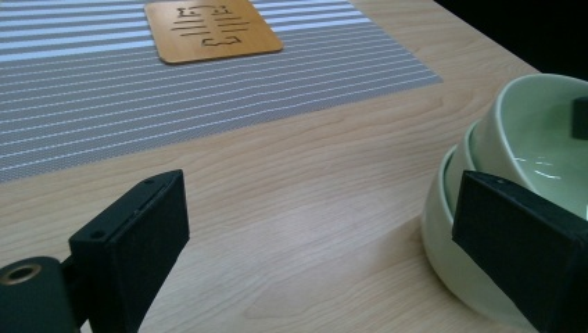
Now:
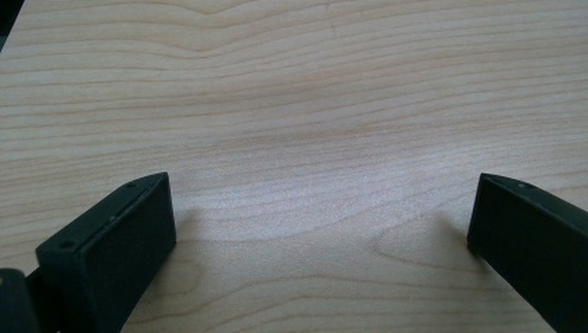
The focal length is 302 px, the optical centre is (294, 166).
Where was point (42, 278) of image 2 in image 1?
on the gripper
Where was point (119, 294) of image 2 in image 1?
on the gripper
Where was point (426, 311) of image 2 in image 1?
out of view
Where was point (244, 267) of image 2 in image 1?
out of view
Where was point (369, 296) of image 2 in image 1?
out of view
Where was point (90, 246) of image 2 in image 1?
on the gripper
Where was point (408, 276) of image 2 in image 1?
out of view
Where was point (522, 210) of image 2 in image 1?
on the gripper
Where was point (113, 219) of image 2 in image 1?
on the gripper
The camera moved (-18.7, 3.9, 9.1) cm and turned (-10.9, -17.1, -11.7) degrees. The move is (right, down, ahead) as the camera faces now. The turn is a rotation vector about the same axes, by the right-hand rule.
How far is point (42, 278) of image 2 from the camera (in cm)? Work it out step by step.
In image 1: it moves with the camera, so can't triangulate
Depth by eye ≈ 5.2 cm
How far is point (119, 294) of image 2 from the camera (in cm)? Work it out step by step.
In image 1: it moves with the camera, so can't triangulate
Depth by eye ≈ 6.2 cm
